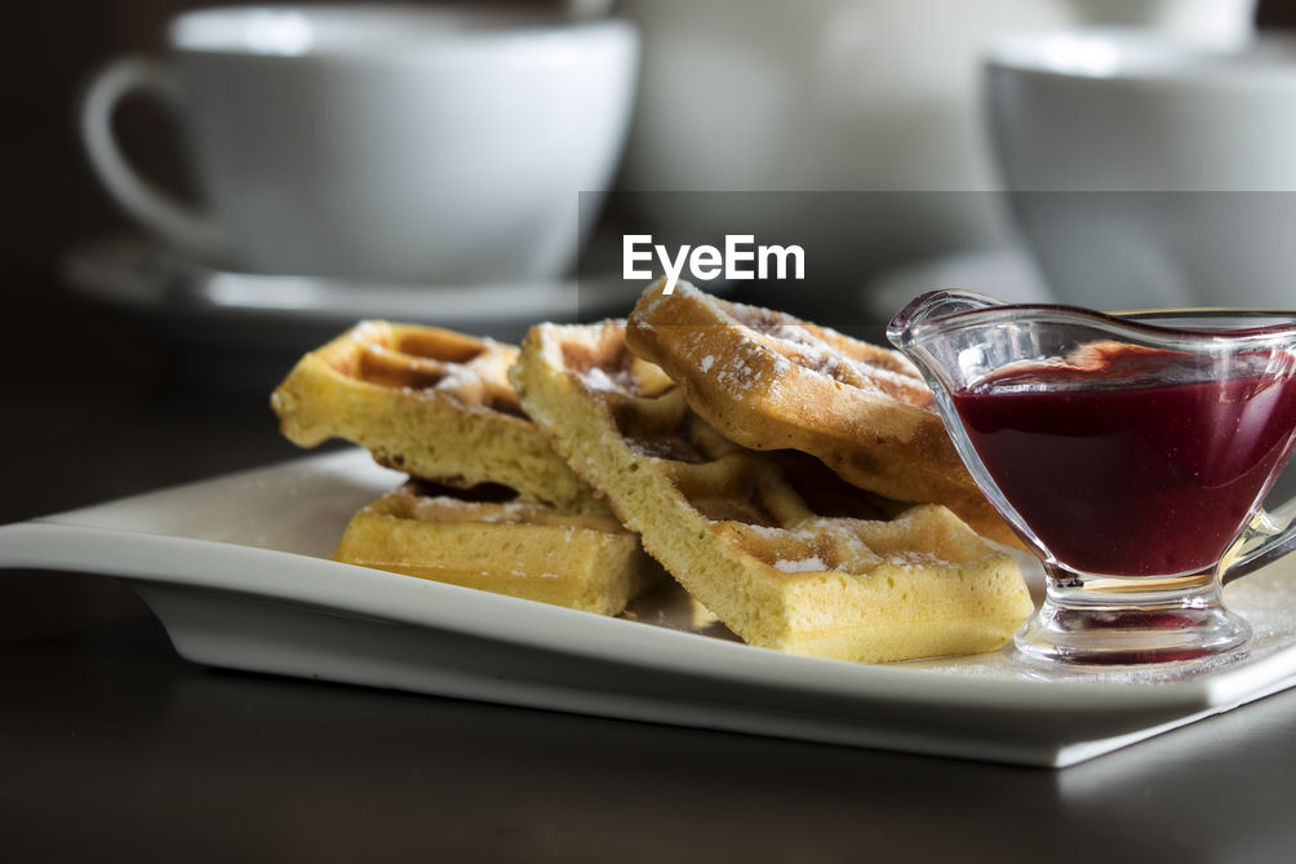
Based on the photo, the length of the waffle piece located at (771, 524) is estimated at 8.9 cm.
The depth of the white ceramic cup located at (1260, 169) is 69.4 cm.
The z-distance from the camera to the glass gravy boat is 49.4 cm.
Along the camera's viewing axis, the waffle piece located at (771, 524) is 52.0 cm out.
